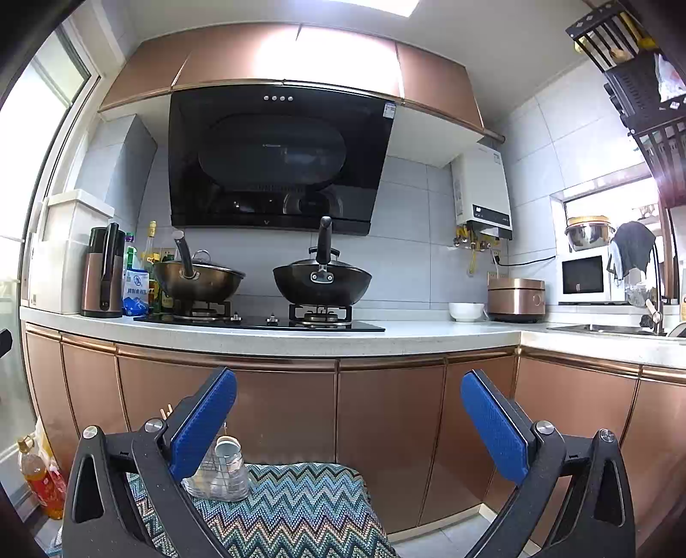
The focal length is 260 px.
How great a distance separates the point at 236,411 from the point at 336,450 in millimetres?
260

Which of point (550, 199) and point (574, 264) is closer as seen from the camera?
point (574, 264)

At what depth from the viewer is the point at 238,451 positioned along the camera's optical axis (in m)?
0.397

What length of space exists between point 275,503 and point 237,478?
90 mm

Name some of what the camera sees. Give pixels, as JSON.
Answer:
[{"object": "black gas hob", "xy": [257, 322]}]

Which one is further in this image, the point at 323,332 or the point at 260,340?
the point at 323,332

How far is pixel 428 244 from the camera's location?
1272 millimetres

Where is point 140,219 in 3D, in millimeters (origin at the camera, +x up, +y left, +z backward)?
(350, 1003, -942)

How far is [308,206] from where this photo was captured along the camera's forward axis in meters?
1.033

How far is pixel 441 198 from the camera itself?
1301mm

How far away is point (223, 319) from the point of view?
77.0 centimetres

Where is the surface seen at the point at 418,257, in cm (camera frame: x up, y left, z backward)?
(17.2, -33.9, -125.8)

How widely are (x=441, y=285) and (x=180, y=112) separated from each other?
55.44 inches

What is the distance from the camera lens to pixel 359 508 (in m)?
0.388

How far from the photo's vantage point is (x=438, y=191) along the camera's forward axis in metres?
1.298

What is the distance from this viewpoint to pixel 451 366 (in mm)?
654

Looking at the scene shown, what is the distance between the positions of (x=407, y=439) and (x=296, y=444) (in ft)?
0.948

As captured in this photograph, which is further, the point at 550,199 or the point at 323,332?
the point at 550,199
